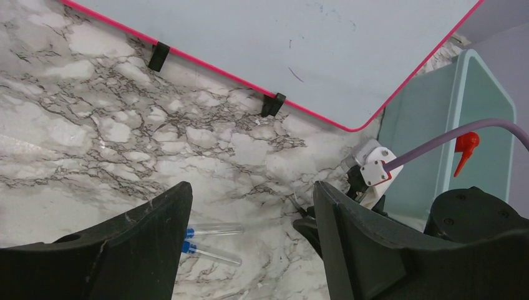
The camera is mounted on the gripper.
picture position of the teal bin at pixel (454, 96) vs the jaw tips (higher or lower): higher
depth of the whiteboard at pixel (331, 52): 13.0 inches
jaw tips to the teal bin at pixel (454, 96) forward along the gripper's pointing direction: 9.0 inches
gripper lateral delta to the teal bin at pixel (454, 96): right: 11.1 inches
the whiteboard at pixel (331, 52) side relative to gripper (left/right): right
